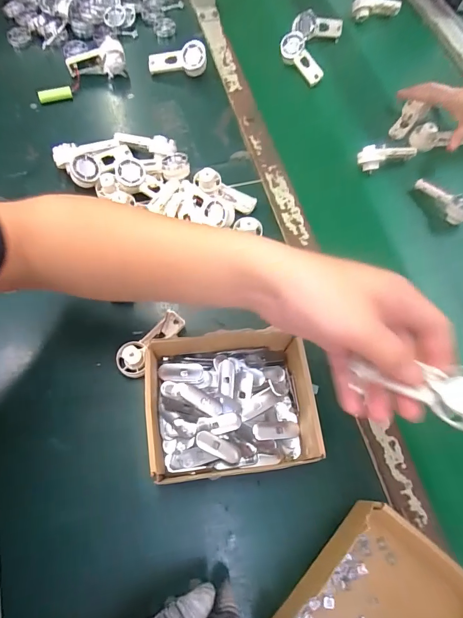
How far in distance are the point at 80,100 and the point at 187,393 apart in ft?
1.692

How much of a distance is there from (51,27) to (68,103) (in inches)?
5.19

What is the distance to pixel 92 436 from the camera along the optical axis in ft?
1.153

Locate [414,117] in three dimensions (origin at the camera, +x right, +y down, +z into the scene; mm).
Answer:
(289, -299, 622)

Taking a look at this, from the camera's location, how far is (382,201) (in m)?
0.573

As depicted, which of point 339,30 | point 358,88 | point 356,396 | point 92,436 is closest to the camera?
point 356,396

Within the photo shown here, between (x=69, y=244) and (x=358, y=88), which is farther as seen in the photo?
(x=358, y=88)

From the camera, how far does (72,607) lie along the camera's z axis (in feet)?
0.872

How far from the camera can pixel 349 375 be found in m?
0.281

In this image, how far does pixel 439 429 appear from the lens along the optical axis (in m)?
0.545

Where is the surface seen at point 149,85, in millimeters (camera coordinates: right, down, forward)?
(-144, -358, 597)

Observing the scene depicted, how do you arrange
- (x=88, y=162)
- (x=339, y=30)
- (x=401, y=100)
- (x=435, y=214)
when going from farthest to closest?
(x=339, y=30)
(x=401, y=100)
(x=435, y=214)
(x=88, y=162)

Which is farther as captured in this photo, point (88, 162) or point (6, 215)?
point (88, 162)

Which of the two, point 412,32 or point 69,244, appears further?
point 412,32

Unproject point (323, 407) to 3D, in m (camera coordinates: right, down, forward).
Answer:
(0.102, 0.120, 0.393)

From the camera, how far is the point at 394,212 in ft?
1.860

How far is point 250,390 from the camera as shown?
15.05 inches

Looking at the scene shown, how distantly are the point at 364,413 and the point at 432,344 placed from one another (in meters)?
0.072

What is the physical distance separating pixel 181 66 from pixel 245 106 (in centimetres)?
11.8

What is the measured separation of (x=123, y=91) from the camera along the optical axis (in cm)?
59.6

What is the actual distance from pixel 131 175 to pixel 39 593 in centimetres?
47.6

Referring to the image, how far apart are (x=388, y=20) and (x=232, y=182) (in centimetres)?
52.3

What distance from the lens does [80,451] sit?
1.124 feet
